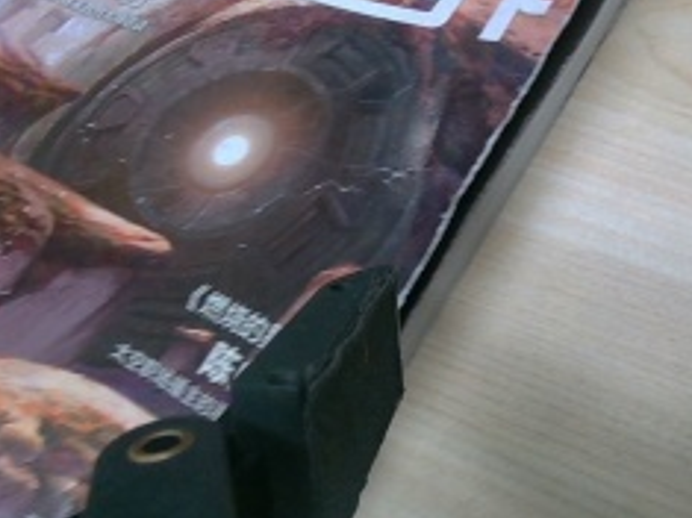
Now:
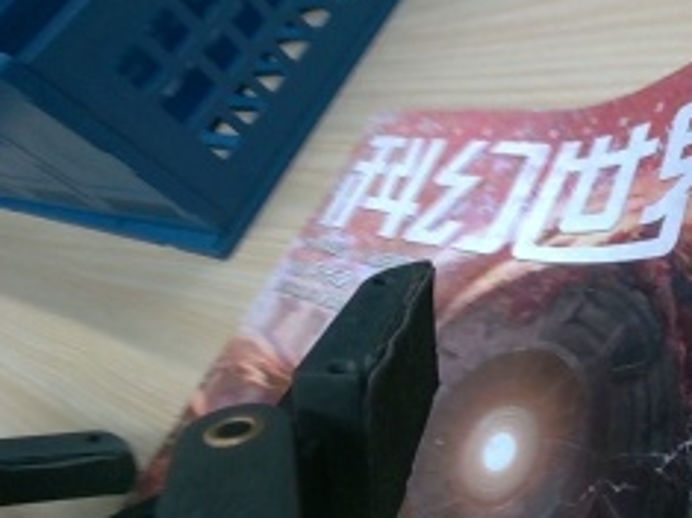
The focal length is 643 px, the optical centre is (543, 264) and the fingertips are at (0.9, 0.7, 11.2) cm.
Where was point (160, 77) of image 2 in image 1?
out of view
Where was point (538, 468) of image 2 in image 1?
[268, 167]
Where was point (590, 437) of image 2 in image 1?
[325, 149]
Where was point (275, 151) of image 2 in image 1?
out of view
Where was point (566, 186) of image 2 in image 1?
out of view
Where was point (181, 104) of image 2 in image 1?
out of view
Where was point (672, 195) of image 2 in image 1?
out of view
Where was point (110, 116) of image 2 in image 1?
out of view
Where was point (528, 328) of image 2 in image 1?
[281, 53]
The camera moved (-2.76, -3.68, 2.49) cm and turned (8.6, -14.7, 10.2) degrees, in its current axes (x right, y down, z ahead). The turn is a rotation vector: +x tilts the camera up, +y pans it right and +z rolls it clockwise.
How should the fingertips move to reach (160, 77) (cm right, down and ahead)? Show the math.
Match in image 1: out of view, so can't triangulate
Depth ≈ 22.2 cm
Right of the camera ≈ -13.4 cm
Down from the camera ≈ -6.5 cm
Offset = (right, down, depth) − fingertips = (-13.4, -6.5, 22.2) − (0.9, 0.7, 11.2) = (-14.3, -7.2, 11.0) cm
Between the fingers? no
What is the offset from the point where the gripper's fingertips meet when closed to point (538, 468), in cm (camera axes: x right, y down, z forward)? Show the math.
Match in image 1: (268, 167)
Lens distortion: small
With the camera's turn undone = (268, 167) rotated by (-8.6, 14.7, -10.2) degrees = (445, 300)
Shift in y = 300 − 468 = -168 px
Pixels from centre = 300 − 264 = 36 px
Depth = (focal length × move down − pixels from centre × move ahead) ÷ shift = (643 × (-3.68) − 36 × 2.49) ÷ (-168) = (-2366.24 − 89.64) ÷ (-168) = -2455.88 ÷ (-168) = 14.6 cm
Right of the camera = (x − centre x) × depth ÷ focal length = (538 − 543) × 14.6 ÷ 643 = -0.1 cm
Down from the camera = (y − centre y) × depth ÷ focal length = (468 − 264) × 14.6 ÷ 643 = 4.6 cm
Offset = (right, down, depth) − fingertips = (-0.1, 4.6, 14.6) − (0.9, 0.7, 11.2) = (-1.0, 3.9, 3.4) cm
Between the fingers? no
